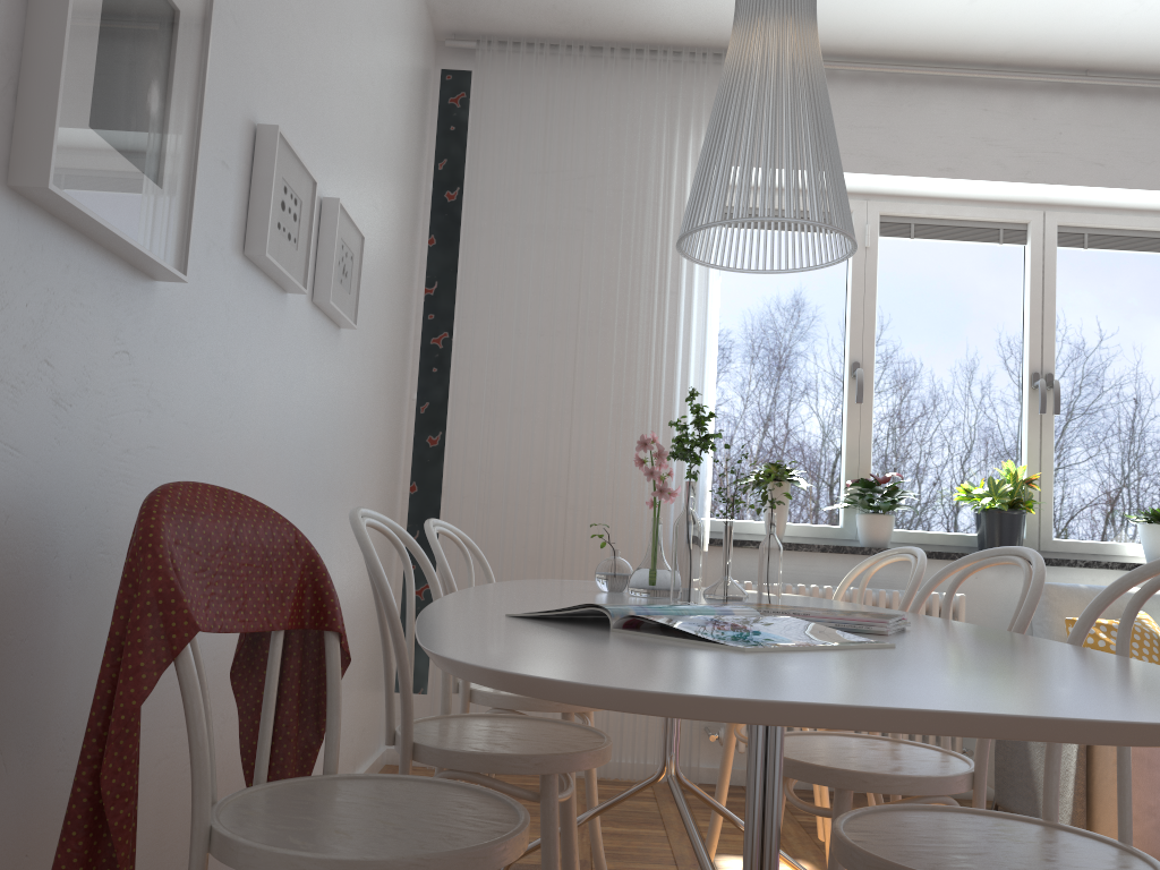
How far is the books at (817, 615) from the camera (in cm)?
150.4
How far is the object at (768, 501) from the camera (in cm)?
200.8
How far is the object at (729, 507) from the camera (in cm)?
187.5
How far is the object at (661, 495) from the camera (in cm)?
211.1
